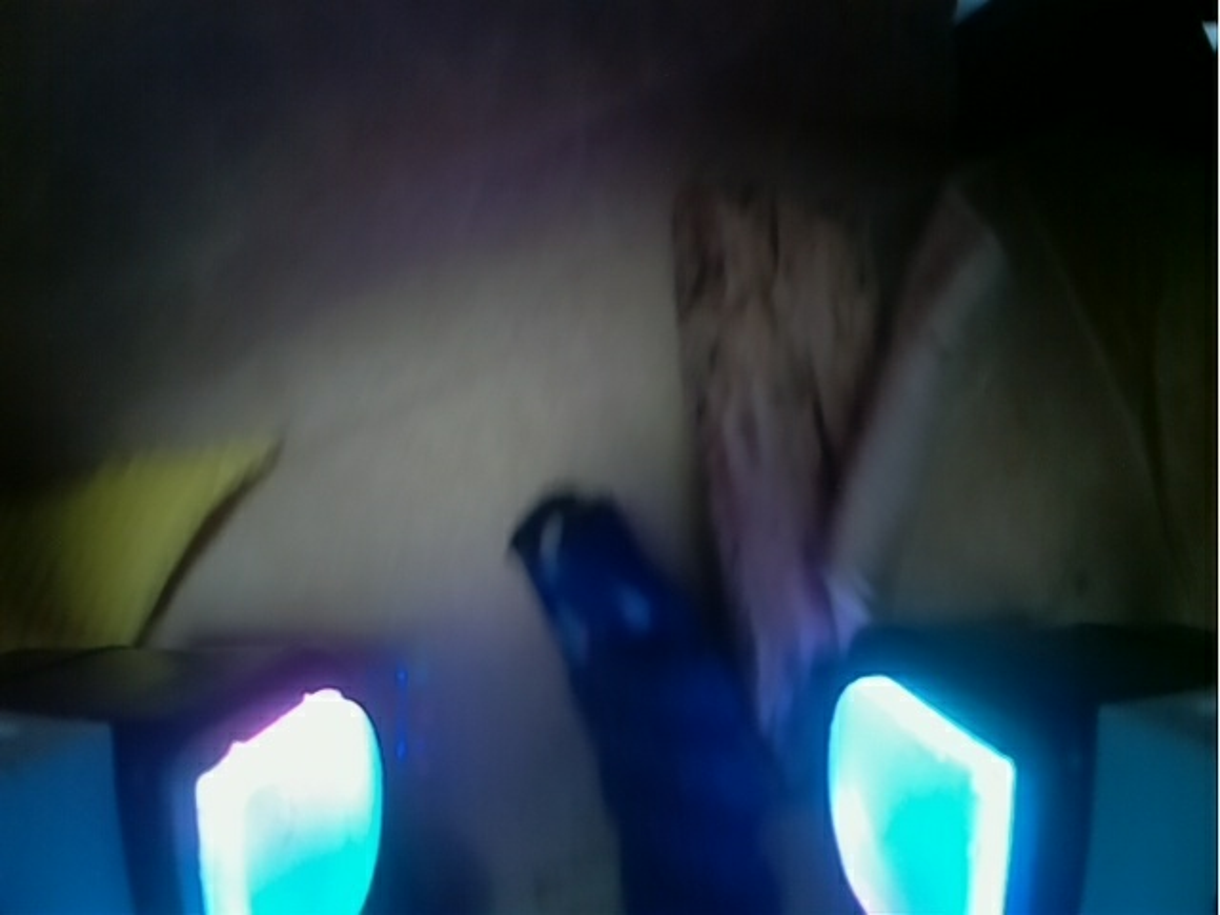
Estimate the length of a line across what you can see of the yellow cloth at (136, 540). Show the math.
Physical size ≈ 2.0 cm
Edges: (127, 461), (147, 621)
Apparent size = sqrt((147 - 127)^2 + (621 - 461)^2) = 161 px
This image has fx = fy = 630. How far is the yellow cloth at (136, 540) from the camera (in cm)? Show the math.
Depth = focal length * physical size / apparent size = 630 * 2.0 / 161 = 7.8 cm
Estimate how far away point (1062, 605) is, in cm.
7.7
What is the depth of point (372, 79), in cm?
7.6
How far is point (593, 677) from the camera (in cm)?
7.4
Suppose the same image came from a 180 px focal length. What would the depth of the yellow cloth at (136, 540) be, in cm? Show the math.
Depth = focal length * physical size / apparent size = 180 * 2.0 / 161 = 2.2 cm
